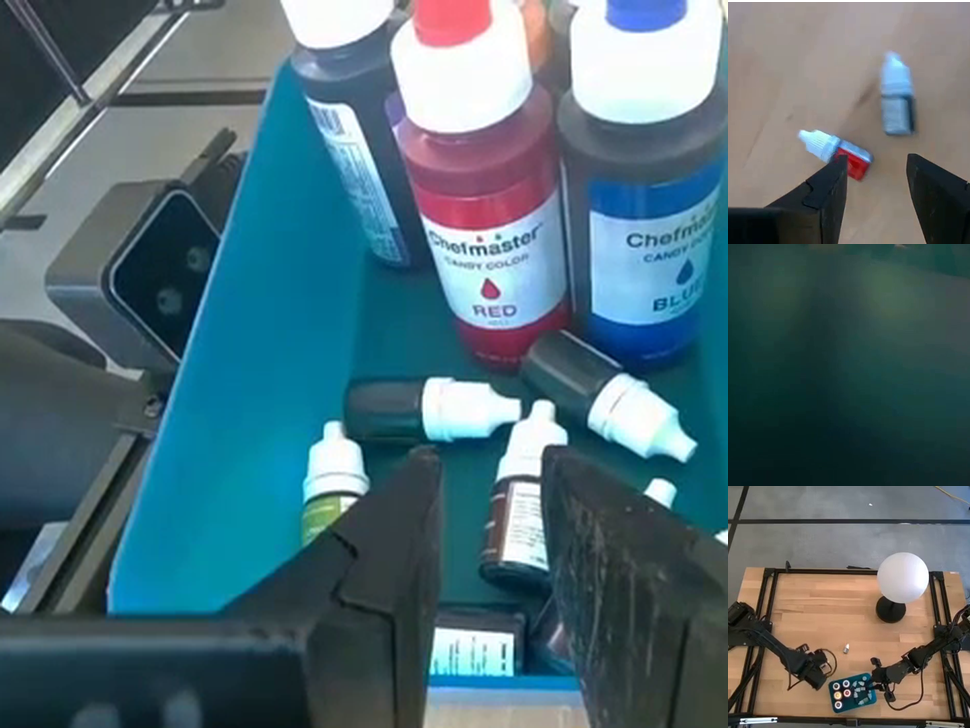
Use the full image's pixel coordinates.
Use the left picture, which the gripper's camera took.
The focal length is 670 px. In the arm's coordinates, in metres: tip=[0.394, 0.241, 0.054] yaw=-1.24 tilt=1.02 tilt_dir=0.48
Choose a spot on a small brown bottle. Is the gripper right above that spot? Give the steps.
Small brown bottle: pixel (514, 506)
Where the gripper would land: (536, 579)
Error right in the image ≈ -0.003 m
Error up in the image ≈ 0.017 m
Image right, in the arm's axes = (cos(yaw), sin(yaw)) = (cos(-1.24), sin(-1.24)) = (0.325, -0.946)
Image up, in the arm's axes = (-sin(yaw), cos(yaw)) = (0.946, 0.325)
Move = error right × image right + error up × image up = -0.003 × (0.325, -0.946) + 0.017 × (0.946, 0.325) = (0.015, 0.008) m
Goal = tip + move = (0.394, 0.241) + (0.015, 0.008) = (0.409, 0.249) m
Distance to move = √(0.015² + 0.008²) = 0.017 m
Lined up (within 0.02 m)? 0.017 < 0.02, so yes
